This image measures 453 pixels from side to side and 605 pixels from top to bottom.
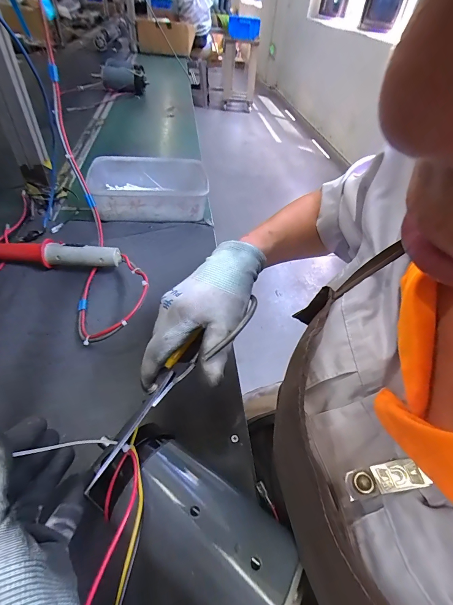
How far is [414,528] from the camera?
0.409ft

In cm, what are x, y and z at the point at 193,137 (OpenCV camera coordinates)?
(-15.3, -76.8, 141.6)

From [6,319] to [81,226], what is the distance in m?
0.249

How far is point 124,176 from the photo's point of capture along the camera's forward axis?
67.6 cm

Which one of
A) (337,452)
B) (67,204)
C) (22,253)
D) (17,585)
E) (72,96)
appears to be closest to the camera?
(17,585)

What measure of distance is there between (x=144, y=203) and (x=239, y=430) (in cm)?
44.0

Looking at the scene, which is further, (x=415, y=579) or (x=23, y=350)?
(x=23, y=350)

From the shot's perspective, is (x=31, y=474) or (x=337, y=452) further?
(x=31, y=474)

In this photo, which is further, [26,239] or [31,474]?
[26,239]

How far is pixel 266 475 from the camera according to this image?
11.72 inches

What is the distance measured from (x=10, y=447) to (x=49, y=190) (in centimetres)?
52.9

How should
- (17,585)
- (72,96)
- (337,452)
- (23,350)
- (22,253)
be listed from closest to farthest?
(17,585)
(337,452)
(23,350)
(22,253)
(72,96)

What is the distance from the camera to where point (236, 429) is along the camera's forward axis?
0.330m

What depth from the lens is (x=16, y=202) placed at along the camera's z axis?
652mm

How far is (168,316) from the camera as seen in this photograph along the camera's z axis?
10.76 inches

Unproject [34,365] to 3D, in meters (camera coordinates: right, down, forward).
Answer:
(-0.231, 0.075, 0.364)

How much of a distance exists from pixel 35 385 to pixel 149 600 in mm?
238

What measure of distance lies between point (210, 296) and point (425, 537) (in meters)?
0.202

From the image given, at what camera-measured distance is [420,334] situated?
15.8 centimetres

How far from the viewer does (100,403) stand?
0.345 m

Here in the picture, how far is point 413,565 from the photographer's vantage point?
0.391ft

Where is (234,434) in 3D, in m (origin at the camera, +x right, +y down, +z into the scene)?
(0.009, 0.142, 0.327)

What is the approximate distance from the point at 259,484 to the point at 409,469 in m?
0.192
